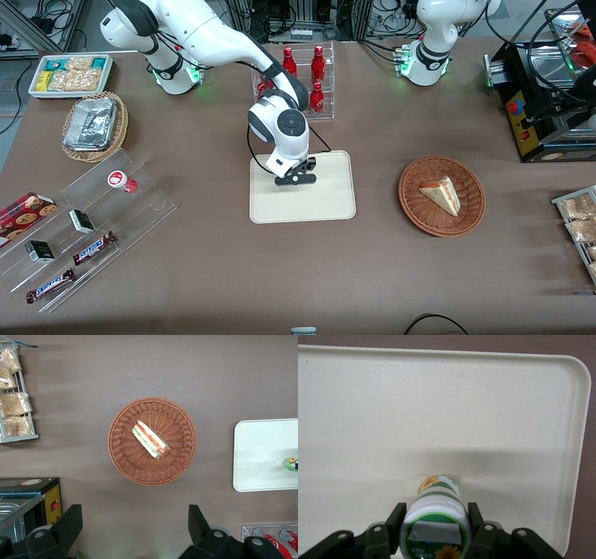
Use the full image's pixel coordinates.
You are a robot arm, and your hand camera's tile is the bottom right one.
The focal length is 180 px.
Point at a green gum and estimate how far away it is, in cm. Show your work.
Pixel: (436, 514)
Edges: (404, 516), (467, 516)
Apparent size = 467 - 404 = 63 px
Real size ≈ 4.5 cm
Distance = focal length * real size / apparent size = 180 * 4.5 / 63 = 12.9 cm
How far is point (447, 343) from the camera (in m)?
0.208
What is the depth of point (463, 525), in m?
0.125
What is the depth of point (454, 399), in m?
0.216
